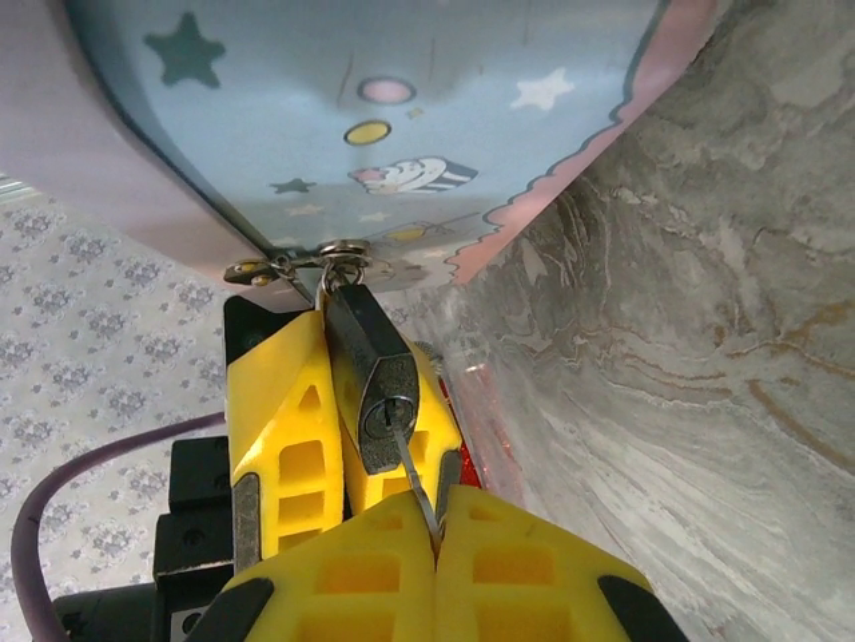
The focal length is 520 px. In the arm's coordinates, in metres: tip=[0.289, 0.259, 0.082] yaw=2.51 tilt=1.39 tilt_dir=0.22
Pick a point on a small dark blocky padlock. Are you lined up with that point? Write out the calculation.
Small dark blocky padlock: at (372, 368)
Going straight down, the gripper lands at: (762, 413)
Gap right in the image ~ -0.029 m
Gap up in the image ~ 0.000 m
Image right, in the arm's axes = (cos(yaw), sin(yaw)) = (cos(2.51), sin(2.51)) = (-0.807, 0.590)
Image up, in the arm's axes = (-sin(yaw), cos(yaw)) = (-0.590, -0.807)
Move = gap right * image right + gap up * image up = -0.029 * (-0.807, 0.590) + 0.000 * (-0.590, -0.807) = (0.023, -0.017) m
Target = tip + move = (0.289, 0.259) + (0.023, -0.017) = (0.312, 0.242) m
Distance to move = sqrt(0.023**2 + (-0.017)**2) = 0.029 m
Lined up (within 0.02 m)? 0.029 >= 0.02, so no
